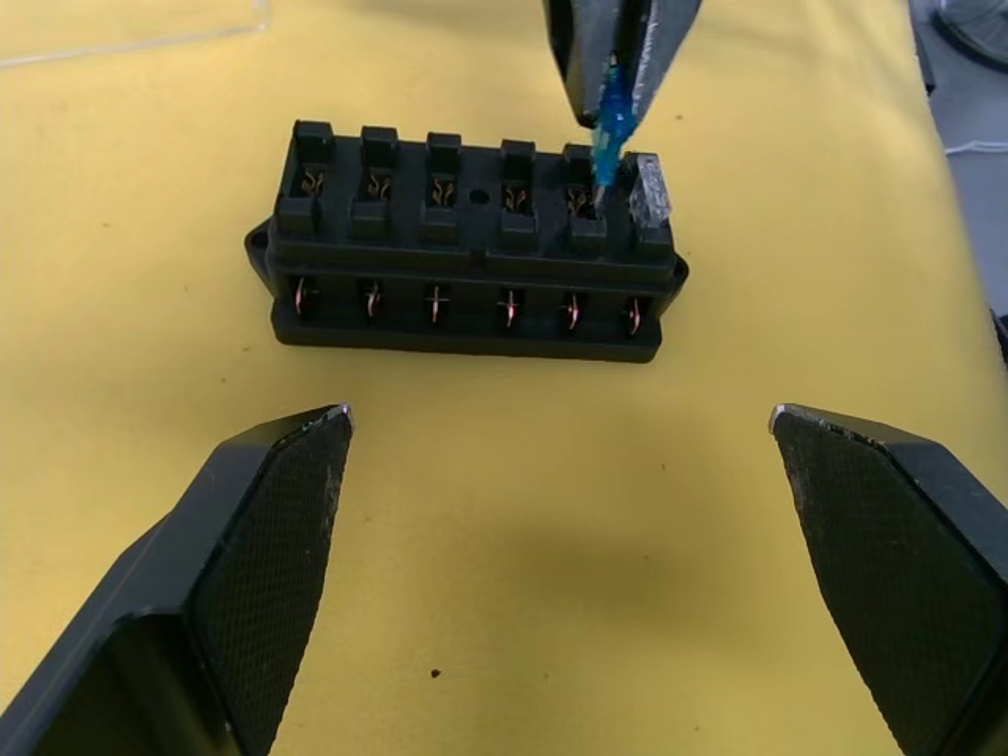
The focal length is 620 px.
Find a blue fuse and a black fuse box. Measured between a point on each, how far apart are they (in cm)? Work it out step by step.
Blue fuse: at (618, 122), depth ≈ 9.7 cm
Black fuse box: at (435, 244), depth ≈ 12.6 cm
Offset in the image plane ≈ 3.5 cm
Depth offset = 12.6 - 9.7 = 2.9 cm
Straight-line distance = √(offset in the image plane² + depth offset²) = √(3.5² + 2.9²) = 4.5 cm
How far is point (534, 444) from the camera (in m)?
0.131
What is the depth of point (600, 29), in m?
0.094
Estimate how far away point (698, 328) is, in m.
0.152
